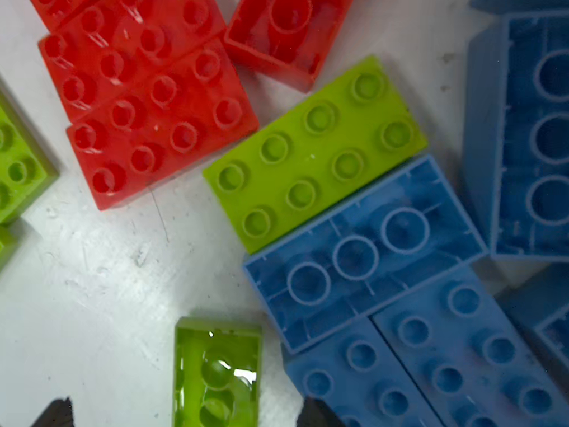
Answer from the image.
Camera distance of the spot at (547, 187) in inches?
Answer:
5.3 inches
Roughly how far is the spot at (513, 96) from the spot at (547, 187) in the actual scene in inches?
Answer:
1.1 inches
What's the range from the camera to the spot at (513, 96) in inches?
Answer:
5.2 inches
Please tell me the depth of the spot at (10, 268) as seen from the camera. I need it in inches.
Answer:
5.6 inches
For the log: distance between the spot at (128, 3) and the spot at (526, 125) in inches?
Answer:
5.0 inches
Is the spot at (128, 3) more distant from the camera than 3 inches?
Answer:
yes
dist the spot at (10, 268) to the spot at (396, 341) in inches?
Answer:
6.0 inches
